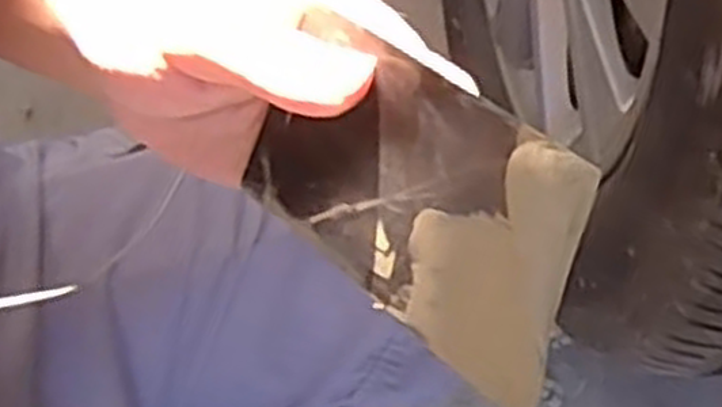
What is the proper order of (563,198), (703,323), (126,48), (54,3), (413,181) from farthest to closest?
1. (703,323)
2. (54,3)
3. (126,48)
4. (413,181)
5. (563,198)

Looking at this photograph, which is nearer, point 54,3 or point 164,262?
point 54,3

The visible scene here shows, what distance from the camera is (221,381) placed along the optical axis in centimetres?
60.3

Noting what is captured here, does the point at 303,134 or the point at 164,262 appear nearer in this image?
the point at 303,134

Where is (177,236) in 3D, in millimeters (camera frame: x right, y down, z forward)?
(-101, 18, 581)

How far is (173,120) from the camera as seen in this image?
0.342 m

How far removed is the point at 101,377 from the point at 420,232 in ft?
1.120

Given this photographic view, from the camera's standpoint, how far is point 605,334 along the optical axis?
25.44 inches

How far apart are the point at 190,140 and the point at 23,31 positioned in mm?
86

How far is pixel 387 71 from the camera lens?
28.1 cm

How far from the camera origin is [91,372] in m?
0.572

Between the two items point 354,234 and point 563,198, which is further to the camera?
point 354,234

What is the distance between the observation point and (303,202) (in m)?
0.324

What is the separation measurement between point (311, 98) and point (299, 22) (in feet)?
0.093

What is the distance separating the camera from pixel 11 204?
583mm

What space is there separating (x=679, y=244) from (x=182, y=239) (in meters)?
0.260

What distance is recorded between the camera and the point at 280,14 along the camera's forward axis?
301 mm

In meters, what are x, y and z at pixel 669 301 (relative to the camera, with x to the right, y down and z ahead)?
(0.154, 0.049, 0.533)

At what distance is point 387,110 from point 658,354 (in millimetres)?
360

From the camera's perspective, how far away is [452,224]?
0.274 metres

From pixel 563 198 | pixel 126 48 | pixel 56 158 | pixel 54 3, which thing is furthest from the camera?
pixel 56 158

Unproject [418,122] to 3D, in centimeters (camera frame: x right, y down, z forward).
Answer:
(1.5, -2.1, 27.6)
